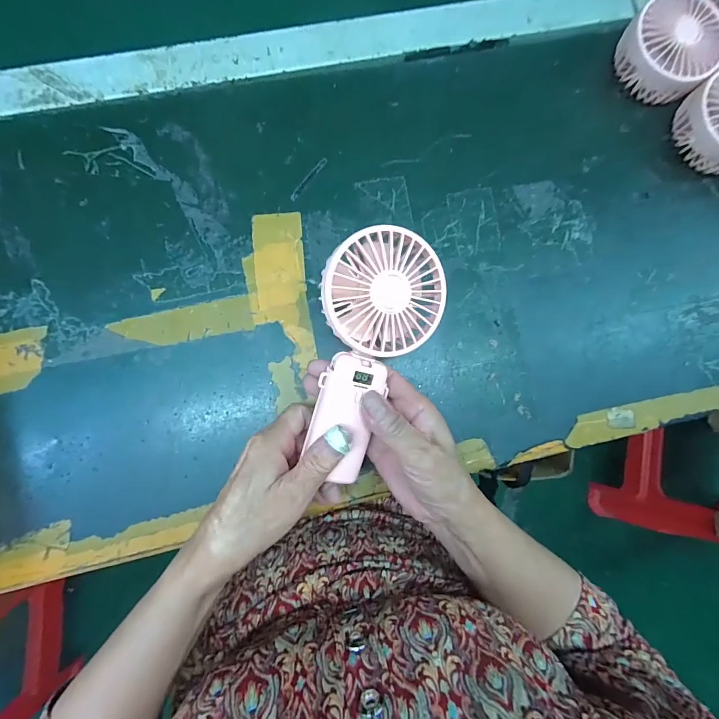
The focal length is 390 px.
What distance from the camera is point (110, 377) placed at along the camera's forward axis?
0.34 metres

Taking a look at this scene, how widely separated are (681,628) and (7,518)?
1.59 m

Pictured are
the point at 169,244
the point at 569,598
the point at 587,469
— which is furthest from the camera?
the point at 587,469

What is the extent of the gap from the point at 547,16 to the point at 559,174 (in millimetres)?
157

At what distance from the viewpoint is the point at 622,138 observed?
388mm

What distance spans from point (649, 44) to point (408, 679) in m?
0.54

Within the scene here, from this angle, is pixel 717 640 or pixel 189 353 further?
pixel 717 640

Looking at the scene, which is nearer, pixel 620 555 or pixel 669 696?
pixel 669 696

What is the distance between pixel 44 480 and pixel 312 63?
0.44 meters

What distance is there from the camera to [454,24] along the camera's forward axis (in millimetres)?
376

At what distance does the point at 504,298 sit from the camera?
367 millimetres

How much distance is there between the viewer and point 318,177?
1.203ft

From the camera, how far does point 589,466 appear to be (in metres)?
1.10

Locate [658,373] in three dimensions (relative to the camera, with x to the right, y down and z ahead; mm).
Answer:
(288, 13, 376)

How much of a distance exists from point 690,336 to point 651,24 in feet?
0.94

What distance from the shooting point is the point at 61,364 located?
1.110 ft

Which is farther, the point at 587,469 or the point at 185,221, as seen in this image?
the point at 587,469

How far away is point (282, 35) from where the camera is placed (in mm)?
367

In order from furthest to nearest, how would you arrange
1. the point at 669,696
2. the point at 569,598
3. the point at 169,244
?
1. the point at 169,244
2. the point at 569,598
3. the point at 669,696

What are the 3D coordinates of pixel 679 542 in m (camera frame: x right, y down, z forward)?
(0.919, 0.525, 1.122)

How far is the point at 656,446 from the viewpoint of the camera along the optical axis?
36.73 inches

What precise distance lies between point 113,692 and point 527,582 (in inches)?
11.18

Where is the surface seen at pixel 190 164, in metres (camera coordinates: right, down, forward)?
(-0.154, -0.178, 0.359)
